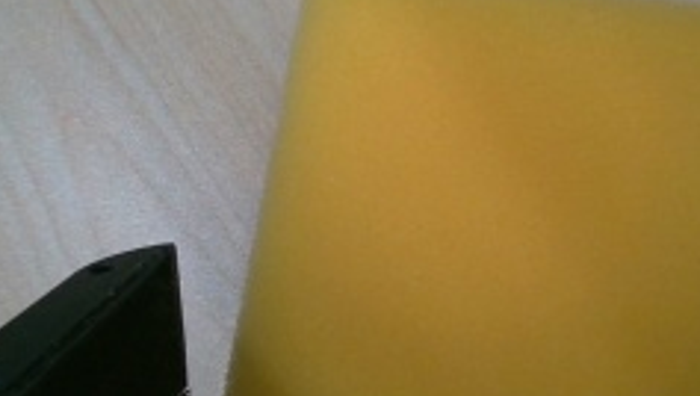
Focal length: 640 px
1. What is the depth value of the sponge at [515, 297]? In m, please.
Roughly 0.081 m.
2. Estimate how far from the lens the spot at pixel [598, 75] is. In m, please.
Roughly 0.084 m.
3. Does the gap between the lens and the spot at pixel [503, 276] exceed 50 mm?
Yes.
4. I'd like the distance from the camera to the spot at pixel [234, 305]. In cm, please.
Roughly 11.9 cm.
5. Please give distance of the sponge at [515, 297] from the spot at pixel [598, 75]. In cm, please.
Roughly 3.2 cm.
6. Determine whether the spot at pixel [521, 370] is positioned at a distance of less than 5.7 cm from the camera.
No.
